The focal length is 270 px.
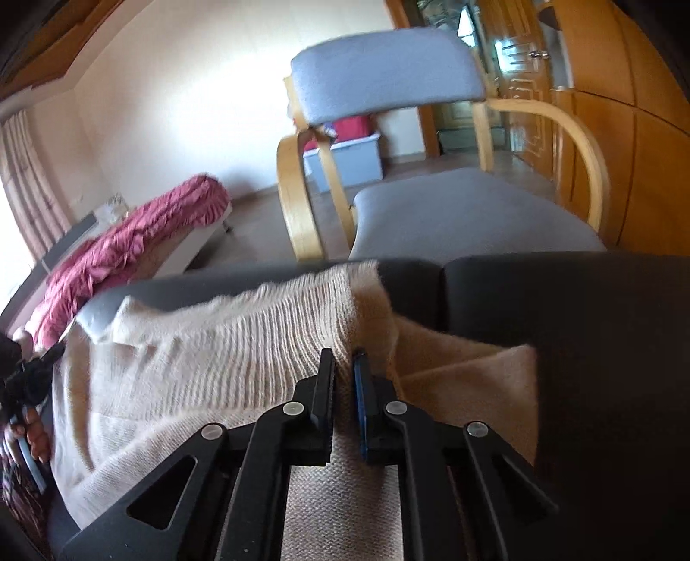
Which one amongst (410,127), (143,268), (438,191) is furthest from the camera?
(410,127)

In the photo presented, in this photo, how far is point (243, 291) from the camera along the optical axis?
0.273 m

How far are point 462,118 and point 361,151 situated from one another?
135.5 centimetres

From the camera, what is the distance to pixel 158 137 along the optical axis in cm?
194.6

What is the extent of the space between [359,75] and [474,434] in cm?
64.6

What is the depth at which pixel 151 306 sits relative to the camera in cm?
32.5

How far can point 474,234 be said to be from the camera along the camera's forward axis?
359 mm

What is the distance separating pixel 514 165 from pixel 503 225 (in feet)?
5.862

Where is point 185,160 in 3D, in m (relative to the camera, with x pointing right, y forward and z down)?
(-1.583, 2.160, -1.296)

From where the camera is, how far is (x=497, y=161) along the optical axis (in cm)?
164.4

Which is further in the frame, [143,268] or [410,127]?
[410,127]

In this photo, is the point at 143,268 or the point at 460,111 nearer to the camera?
the point at 143,268

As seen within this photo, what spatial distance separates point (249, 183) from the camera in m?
2.339

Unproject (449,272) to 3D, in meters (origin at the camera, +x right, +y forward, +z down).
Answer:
(0.093, 0.212, -0.013)

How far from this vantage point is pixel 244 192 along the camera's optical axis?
7.893 ft

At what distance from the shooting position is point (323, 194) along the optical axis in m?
1.966

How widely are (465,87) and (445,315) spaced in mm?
600
